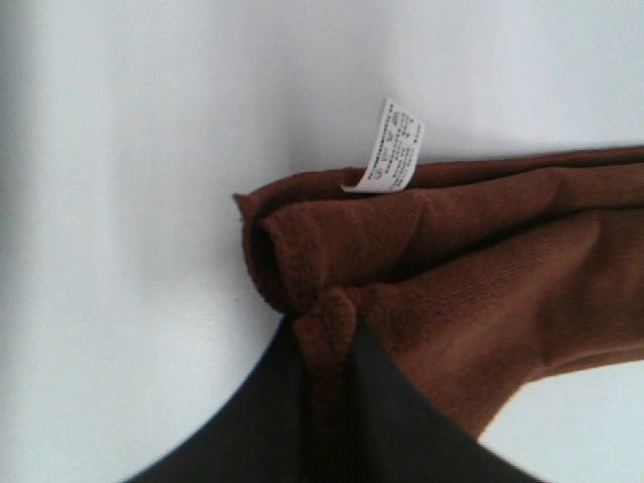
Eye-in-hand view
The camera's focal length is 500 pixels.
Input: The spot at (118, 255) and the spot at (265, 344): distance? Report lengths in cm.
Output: 7.7 cm
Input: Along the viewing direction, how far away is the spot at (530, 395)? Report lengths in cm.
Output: 24.8 cm
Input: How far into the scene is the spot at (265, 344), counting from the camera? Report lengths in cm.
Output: 23.1 cm
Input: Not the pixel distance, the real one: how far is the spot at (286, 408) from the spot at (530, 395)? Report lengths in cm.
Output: 21.1 cm
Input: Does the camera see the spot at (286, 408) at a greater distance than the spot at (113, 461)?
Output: no
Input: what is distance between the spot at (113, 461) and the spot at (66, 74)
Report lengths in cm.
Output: 17.2 cm
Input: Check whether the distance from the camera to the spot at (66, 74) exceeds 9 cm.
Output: yes
